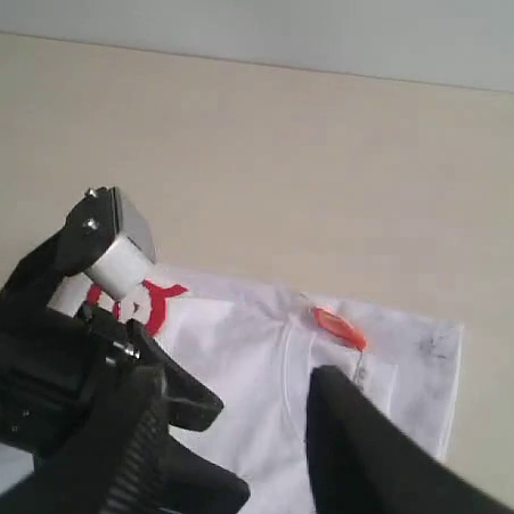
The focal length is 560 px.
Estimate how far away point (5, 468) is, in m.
0.446
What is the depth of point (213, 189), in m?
0.560
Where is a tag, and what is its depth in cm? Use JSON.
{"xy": [337, 326], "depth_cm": 46.7}
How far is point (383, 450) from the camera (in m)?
0.083
